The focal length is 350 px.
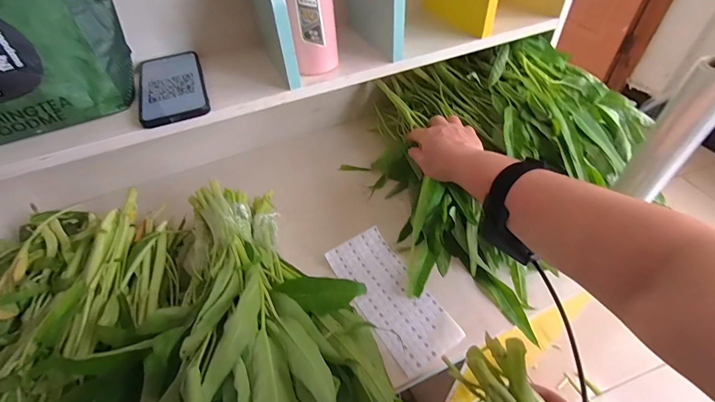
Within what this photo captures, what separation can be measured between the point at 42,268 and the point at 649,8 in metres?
2.51

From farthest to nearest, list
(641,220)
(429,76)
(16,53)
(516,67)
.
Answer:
(429,76)
(516,67)
(16,53)
(641,220)

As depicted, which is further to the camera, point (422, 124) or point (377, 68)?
point (422, 124)

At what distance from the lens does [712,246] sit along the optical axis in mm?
215

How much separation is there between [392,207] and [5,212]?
54.8 centimetres

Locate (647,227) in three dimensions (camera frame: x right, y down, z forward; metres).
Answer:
(0.204, 0.019, 0.244)

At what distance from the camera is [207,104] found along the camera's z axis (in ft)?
1.37

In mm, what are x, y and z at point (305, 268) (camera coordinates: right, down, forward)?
(-71, 94, 476)

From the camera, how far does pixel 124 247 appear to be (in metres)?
0.43

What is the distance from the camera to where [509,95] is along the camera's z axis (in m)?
0.54

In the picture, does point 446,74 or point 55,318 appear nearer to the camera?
point 55,318

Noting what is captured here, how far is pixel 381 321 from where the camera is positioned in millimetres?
426

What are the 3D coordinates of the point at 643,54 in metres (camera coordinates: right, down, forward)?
(1.530, -0.782, 1.854)

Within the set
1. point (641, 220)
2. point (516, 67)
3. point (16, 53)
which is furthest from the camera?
point (516, 67)

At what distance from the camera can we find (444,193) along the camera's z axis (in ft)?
1.68

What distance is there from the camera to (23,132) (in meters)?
0.39

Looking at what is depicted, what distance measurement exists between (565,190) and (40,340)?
0.52m

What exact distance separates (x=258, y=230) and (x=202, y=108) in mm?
175

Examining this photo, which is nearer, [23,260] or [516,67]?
[23,260]

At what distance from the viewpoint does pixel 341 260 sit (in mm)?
482

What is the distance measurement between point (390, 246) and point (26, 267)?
44.9cm

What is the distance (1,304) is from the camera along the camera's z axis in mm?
374

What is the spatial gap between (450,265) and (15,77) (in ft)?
1.76
